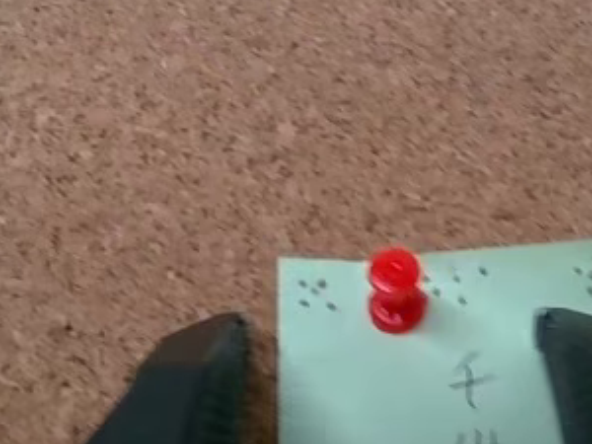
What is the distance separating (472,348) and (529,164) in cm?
3.6

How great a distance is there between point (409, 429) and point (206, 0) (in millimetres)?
89

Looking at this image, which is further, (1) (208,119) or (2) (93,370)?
(1) (208,119)

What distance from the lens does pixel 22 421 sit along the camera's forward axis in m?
0.100

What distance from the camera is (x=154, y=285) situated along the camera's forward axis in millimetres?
111

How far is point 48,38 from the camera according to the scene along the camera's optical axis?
141mm

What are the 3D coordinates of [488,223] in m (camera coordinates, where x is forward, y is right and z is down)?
(0.117, 0.029, 0.000)

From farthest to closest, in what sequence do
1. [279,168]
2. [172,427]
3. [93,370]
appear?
[279,168]
[93,370]
[172,427]

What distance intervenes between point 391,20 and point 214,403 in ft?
0.280

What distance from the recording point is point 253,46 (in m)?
0.140

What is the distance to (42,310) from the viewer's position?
0.357 feet

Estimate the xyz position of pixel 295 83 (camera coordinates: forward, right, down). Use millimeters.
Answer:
(135, 0, -24)

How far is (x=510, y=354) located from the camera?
0.104 meters

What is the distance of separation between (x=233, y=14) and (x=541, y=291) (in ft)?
0.248

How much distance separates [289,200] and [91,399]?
0.042 meters

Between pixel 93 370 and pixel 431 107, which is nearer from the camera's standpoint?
pixel 93 370

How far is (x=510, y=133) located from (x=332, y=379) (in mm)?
54

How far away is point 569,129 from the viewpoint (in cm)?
12.9

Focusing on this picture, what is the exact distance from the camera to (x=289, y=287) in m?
0.111

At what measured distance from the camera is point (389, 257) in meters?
0.100

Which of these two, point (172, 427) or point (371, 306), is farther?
point (371, 306)

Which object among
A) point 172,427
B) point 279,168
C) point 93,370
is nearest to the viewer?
point 172,427

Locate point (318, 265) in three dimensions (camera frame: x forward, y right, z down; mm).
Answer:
(113, 3, 6)
